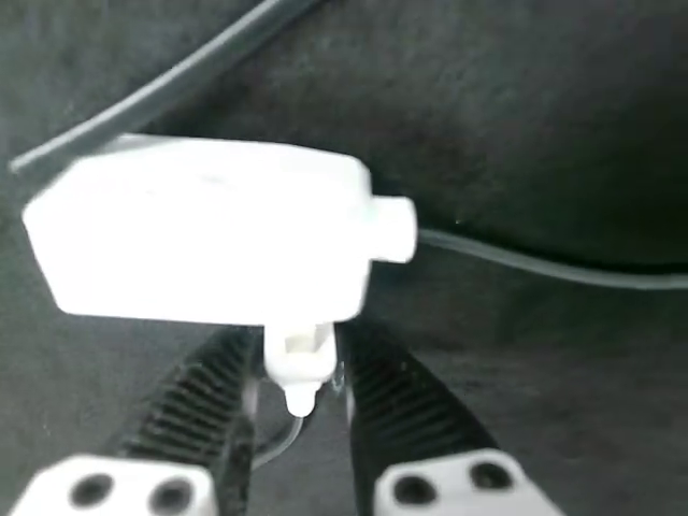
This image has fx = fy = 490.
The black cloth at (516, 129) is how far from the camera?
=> approx. 8.4 centimeters
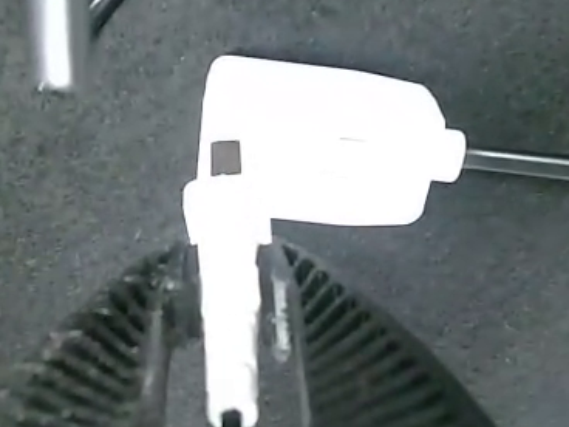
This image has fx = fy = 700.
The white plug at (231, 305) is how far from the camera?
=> approx. 12.4 centimeters
